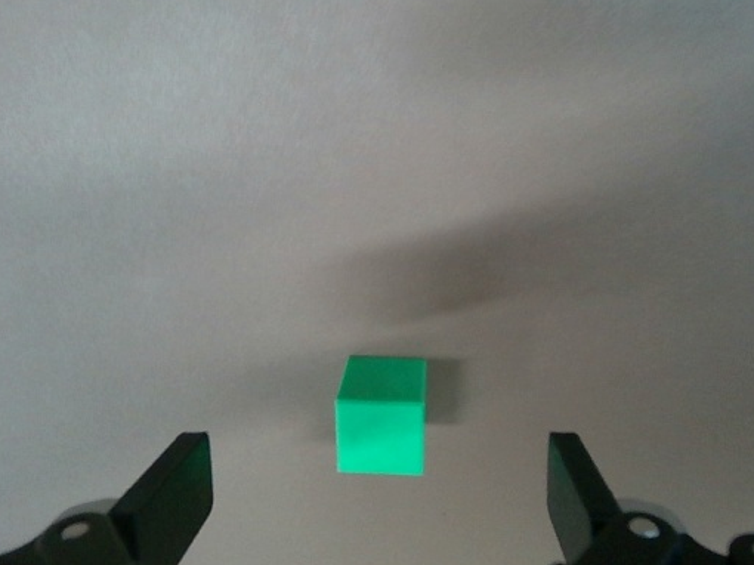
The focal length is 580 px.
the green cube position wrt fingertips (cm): left by 0.4, up by 0.1 and forward by 5.8
